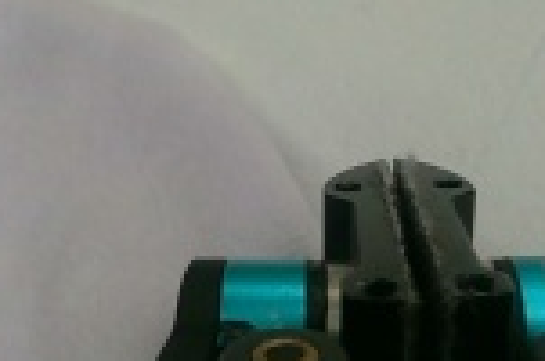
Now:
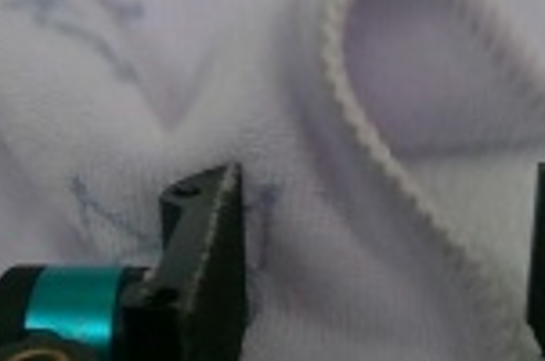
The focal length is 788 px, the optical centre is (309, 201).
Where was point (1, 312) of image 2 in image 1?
on the gripper
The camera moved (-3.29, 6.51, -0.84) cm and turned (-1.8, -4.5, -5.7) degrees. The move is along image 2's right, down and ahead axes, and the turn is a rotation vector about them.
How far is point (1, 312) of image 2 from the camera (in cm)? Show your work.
Match in image 1: it moves with the camera, so can't triangulate
Estimated depth ≈ 7.6 cm
